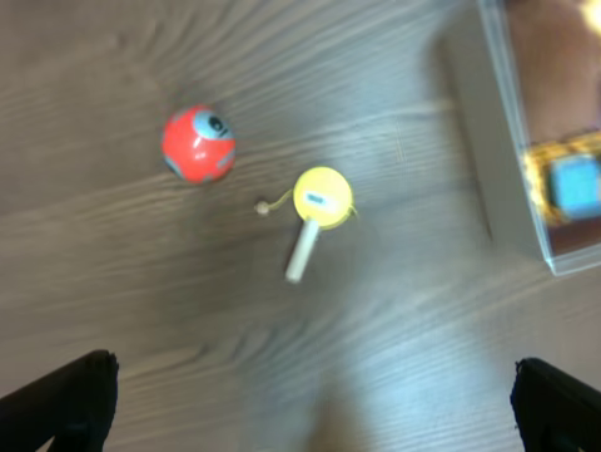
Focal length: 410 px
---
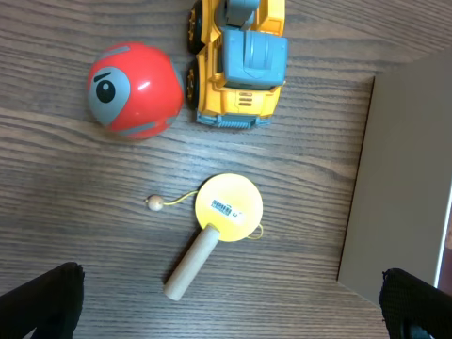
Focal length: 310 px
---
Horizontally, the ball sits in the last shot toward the left.
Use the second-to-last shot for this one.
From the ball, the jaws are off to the right as seen in the photo.
